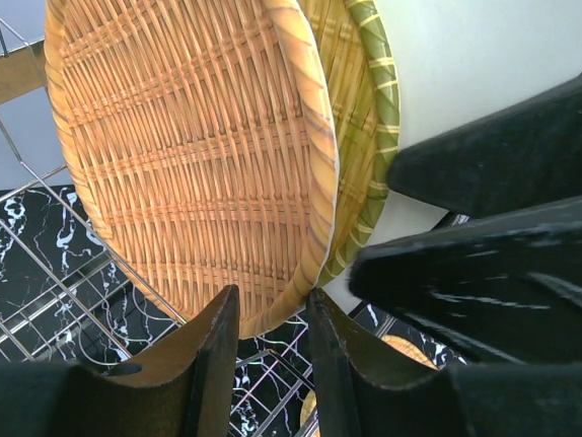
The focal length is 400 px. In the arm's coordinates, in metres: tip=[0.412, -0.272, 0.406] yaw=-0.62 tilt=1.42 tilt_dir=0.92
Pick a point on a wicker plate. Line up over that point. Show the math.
Wicker plate: at (191, 105)
Spot straight below the gripper: (273, 303)
Error right in the image: about -0.044 m
Error up in the image: about 0.089 m
Image right, in the arm's axes = (cos(yaw), sin(yaw)) = (cos(-0.62), sin(-0.62)) = (0.814, -0.581)
Image up, in the arm's axes = (-sin(yaw), cos(yaw)) = (0.581, 0.814)
Move = error right * image right + error up * image up = -0.044 * (0.814, -0.581) + 0.089 * (0.581, 0.814) = (0.016, 0.098) m
Goal = tip + move = (0.412, -0.272) + (0.016, 0.098) = (0.428, -0.174) m
Distance to move = sqrt(0.016^2 + 0.098^2) = 0.099 m
Lined up to begin with (within 0.02 m)? 0.099 >= 0.02, so no
